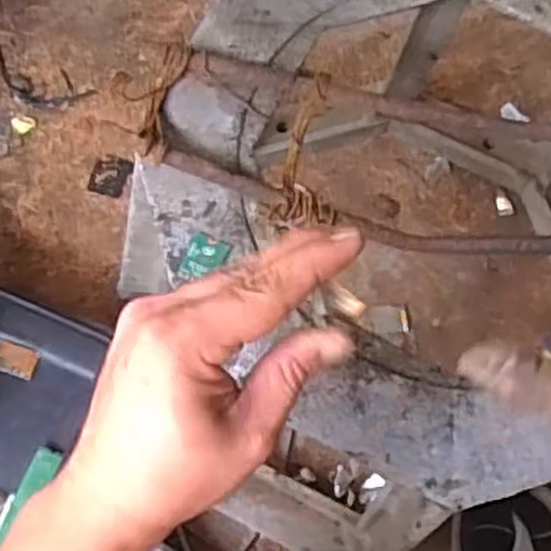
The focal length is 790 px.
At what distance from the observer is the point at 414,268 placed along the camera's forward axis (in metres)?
0.85

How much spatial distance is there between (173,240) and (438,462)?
0.20m

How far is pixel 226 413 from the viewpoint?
0.953 feet

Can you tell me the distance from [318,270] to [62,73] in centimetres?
71.9

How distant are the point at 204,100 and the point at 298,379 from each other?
0.27 m

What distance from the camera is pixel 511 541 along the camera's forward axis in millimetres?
696

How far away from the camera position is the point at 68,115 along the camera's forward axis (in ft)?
2.96

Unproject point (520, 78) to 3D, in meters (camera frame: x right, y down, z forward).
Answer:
(0.293, -0.236, 0.961)

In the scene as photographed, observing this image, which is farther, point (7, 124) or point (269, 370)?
point (7, 124)

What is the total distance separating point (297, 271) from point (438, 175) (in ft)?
2.12

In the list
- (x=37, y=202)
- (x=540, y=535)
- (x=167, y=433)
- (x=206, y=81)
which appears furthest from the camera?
(x=37, y=202)

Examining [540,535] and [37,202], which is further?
[37,202]

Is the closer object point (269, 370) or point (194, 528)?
point (269, 370)

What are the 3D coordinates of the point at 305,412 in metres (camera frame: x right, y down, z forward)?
(0.017, 0.078, 0.451)

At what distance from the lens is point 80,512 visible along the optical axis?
0.29 m

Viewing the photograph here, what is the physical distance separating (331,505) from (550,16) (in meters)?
0.47

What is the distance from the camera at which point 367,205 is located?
882mm

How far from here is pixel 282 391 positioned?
30.2 centimetres

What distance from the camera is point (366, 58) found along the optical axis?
95.8 centimetres

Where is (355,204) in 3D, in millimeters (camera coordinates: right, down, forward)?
(88, -79, 885)

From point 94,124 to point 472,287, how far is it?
0.46 meters

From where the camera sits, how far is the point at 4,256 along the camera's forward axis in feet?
2.78

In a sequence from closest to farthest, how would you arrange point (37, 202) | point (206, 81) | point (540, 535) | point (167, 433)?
point (167, 433), point (206, 81), point (540, 535), point (37, 202)
